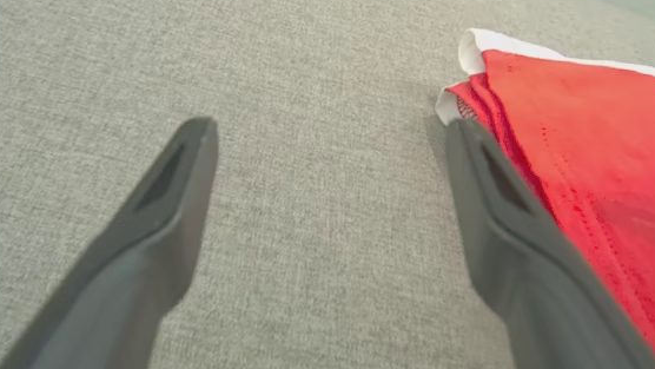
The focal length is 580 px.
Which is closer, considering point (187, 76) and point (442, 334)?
point (442, 334)

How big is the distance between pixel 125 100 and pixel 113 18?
0.047 meters

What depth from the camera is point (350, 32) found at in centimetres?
27.0

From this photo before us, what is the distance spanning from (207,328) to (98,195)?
53 millimetres

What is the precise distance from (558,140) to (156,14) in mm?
164

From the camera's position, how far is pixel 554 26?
13.84 inches

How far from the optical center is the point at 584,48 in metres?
0.339

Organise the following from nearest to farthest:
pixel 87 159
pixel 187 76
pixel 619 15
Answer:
pixel 87 159, pixel 187 76, pixel 619 15

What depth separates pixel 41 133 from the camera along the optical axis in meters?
0.182

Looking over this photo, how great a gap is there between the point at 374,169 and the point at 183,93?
3.02 inches

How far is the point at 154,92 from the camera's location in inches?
8.12

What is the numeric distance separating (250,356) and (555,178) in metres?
0.107

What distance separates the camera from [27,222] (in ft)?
0.539

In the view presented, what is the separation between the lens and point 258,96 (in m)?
0.222

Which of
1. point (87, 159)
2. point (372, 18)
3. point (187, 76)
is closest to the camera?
point (87, 159)

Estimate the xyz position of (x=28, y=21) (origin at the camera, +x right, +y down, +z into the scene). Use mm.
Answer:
(-113, -61, 209)

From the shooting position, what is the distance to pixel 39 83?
19.3 centimetres

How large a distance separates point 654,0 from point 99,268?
0.833m

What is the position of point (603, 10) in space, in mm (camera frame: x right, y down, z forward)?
(203, -127, 412)

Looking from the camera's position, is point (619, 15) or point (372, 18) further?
point (619, 15)

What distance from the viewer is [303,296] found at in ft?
0.589

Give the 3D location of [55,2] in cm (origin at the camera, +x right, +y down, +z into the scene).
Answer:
(-10.8, -7.2, 21.9)
